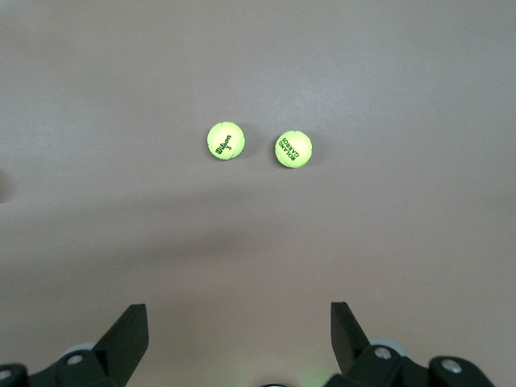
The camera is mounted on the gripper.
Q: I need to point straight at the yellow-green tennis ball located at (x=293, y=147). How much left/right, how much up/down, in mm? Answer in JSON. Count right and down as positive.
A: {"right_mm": 73, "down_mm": -98}
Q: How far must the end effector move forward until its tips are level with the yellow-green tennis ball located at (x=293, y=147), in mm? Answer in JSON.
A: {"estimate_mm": 402}
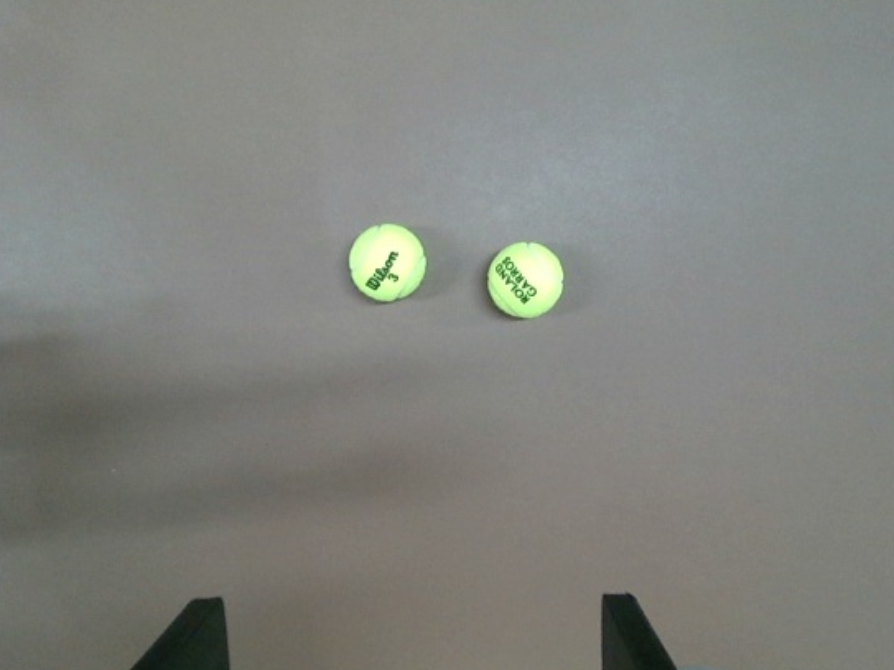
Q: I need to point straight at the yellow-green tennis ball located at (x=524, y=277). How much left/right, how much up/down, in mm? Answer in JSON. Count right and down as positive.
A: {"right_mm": 73, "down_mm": -98}
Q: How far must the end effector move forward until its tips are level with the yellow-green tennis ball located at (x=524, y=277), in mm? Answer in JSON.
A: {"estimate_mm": 402}
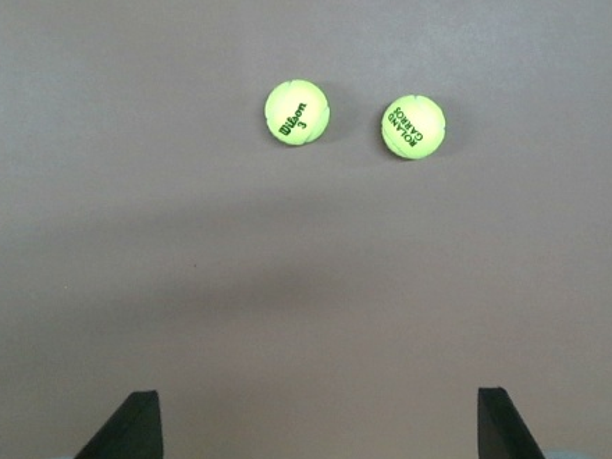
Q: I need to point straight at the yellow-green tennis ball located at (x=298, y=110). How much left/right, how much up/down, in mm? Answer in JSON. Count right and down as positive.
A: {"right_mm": -43, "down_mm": -108}
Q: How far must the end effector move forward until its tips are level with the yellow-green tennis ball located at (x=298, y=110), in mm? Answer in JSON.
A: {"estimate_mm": 403}
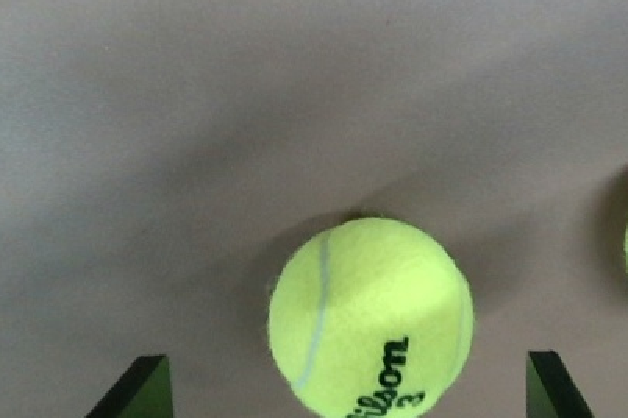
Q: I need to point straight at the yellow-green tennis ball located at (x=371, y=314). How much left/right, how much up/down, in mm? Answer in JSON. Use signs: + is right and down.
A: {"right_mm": 6, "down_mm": -9}
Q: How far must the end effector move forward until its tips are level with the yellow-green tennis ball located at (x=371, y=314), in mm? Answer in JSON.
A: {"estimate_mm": 13}
